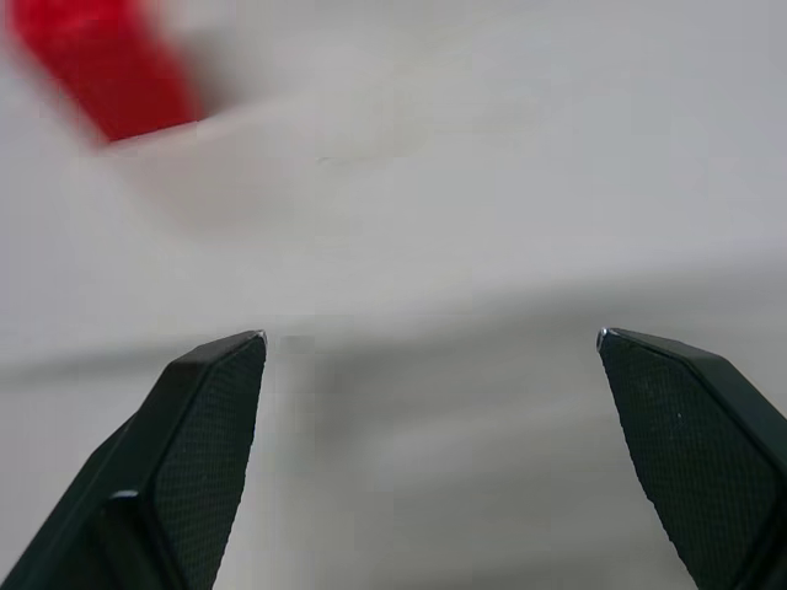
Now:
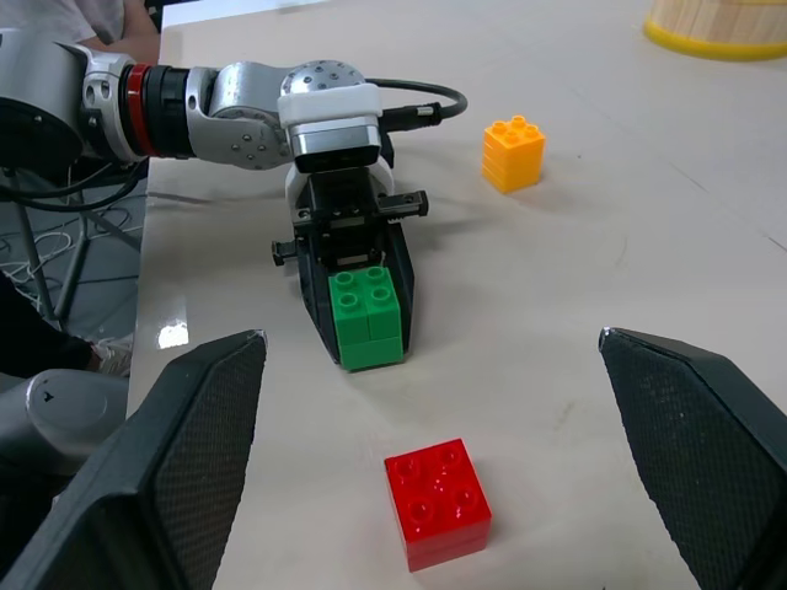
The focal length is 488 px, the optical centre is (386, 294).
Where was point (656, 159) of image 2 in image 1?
out of view
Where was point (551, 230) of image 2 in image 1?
out of view
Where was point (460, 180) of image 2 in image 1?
out of view
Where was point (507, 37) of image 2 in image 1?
out of view
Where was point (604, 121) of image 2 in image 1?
out of view
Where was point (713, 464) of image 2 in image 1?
on the gripper
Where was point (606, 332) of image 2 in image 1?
on the gripper
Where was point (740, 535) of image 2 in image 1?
on the gripper
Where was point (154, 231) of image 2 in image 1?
out of view
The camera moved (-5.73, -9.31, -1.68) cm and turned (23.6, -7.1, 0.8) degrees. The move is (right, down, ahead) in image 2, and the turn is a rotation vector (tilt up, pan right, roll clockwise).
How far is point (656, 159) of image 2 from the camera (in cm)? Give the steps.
Same point in image 1: out of view, so can't triangulate
Estimated depth ≈ 35.7 cm
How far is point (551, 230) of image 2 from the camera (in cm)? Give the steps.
Same point in image 1: out of view, so can't triangulate
Estimated depth ≈ 31.2 cm
